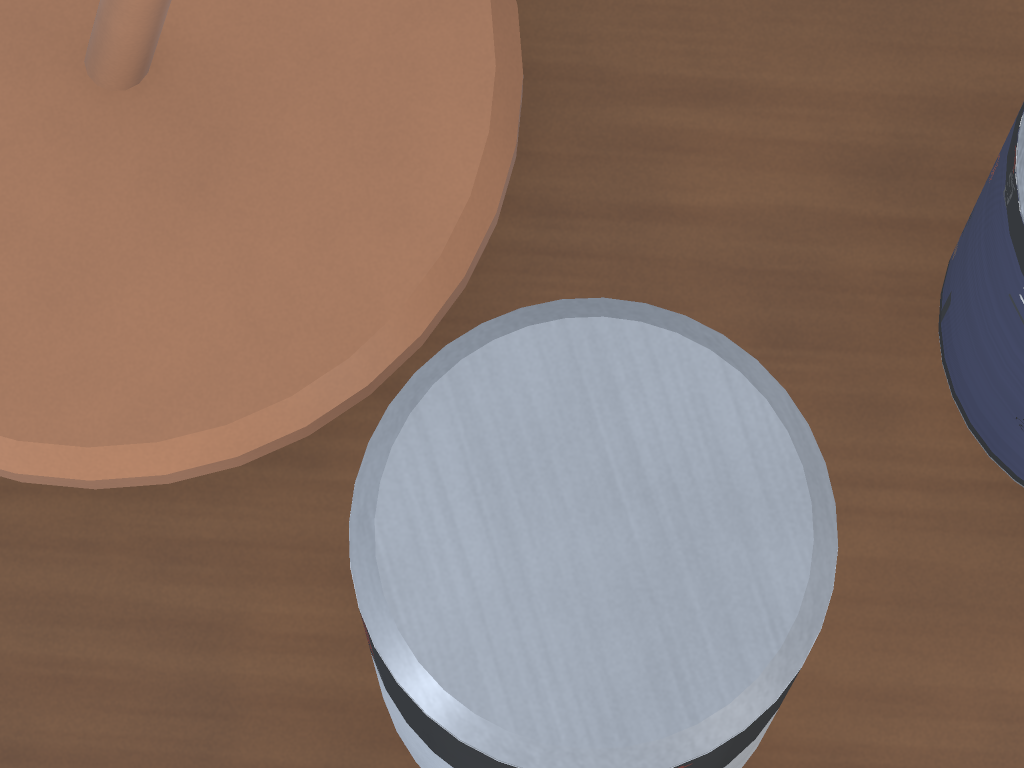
Q: Could you estimate how far the can located at (590, 544) is from the camera?
A: 519 mm from the camera.
Q: Estimate the camera's range to the spot at (358, 401).
A: Roughly 631 mm from the viewpoint.
Q: How far would I have to move to get from the spot at (679, 5) to the can located at (590, 544) in a straight line?
A: That's roughly 166 mm.
Q: What's the camera's distance to the spot at (679, 5)?
A: About 654 mm.
Q: Which is the more faraway one, the spot at (243, 131) or the spot at (722, 514)?
A: It would be the spot at (243, 131).
Q: Compute the depth of the spot at (9, 537) in camera coordinates.
A: 632 mm, roughly.
